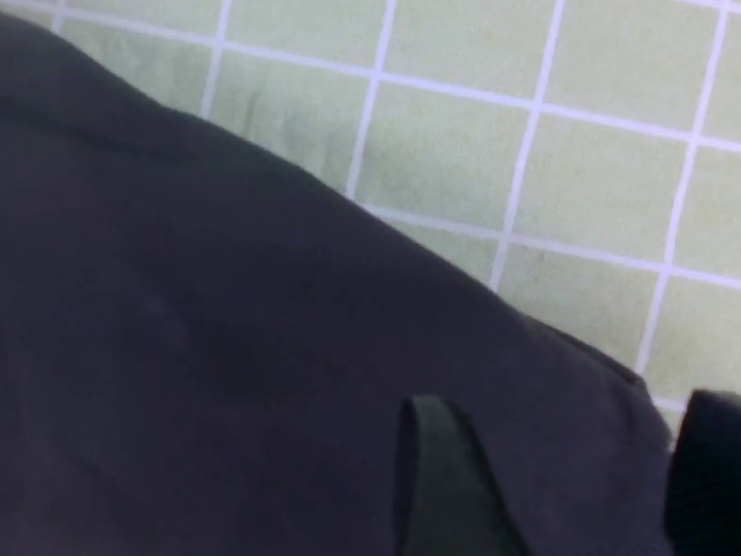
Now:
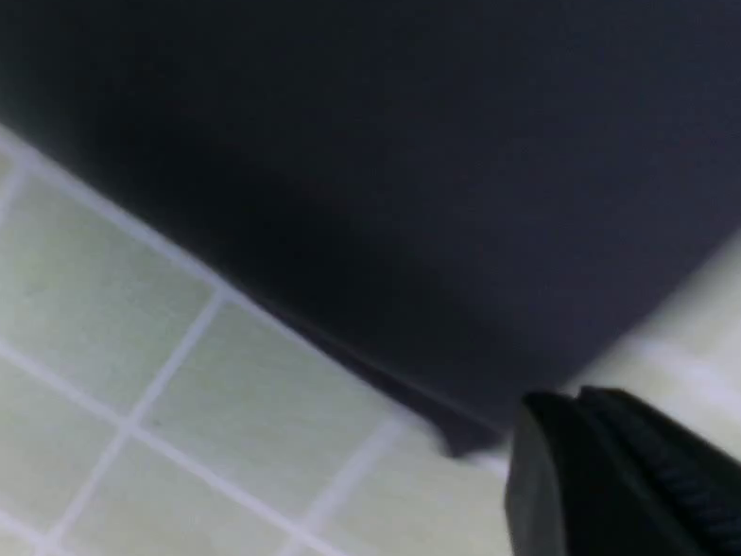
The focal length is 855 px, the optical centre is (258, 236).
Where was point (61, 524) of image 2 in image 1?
out of view
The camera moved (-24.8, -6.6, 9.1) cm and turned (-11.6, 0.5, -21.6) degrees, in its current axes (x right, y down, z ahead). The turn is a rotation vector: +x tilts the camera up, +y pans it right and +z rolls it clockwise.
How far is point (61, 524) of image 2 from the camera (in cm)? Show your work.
In image 1: out of view, so can't triangulate
Estimated depth ≈ 20.1 cm
